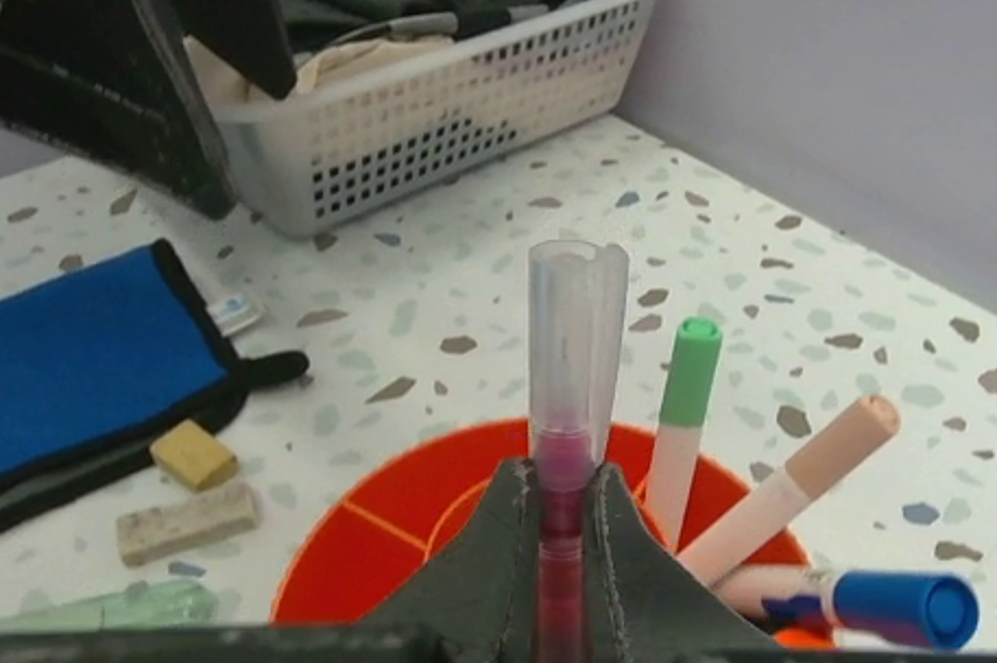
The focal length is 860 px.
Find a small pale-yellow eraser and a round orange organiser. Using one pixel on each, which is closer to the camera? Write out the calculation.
Small pale-yellow eraser: pixel (188, 454), depth ≈ 37.7 cm
Round orange organiser: pixel (398, 520), depth ≈ 26.6 cm
Compare the depths: 26.6 < 37.7
Answer: round orange organiser
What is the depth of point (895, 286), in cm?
48.8
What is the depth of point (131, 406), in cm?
40.4
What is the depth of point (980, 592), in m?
0.342
